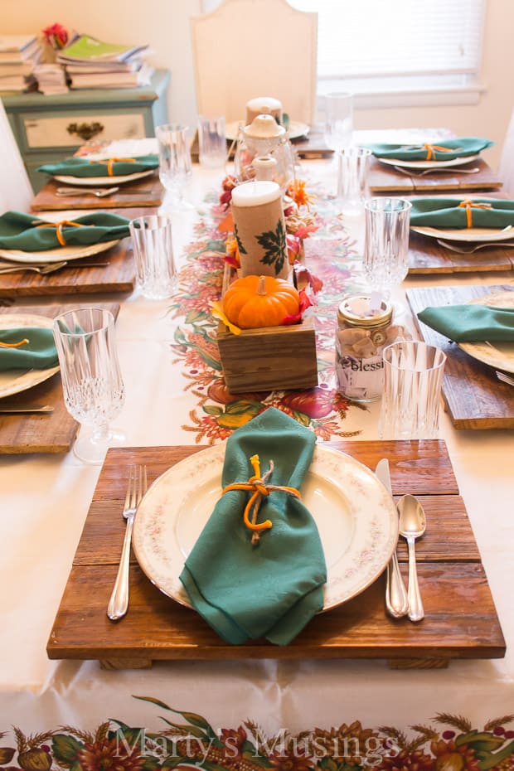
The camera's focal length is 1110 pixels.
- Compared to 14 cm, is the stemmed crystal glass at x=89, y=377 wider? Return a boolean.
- False
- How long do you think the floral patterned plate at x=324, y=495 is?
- Looks like 27.5 cm.
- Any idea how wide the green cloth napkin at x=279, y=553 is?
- Close to 12.2 cm.
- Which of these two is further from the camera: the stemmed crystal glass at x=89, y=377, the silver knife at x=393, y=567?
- The stemmed crystal glass is the farther one.
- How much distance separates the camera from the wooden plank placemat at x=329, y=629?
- Maybe 106.2 cm.
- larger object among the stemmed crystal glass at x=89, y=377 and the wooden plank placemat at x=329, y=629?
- Probably the wooden plank placemat.
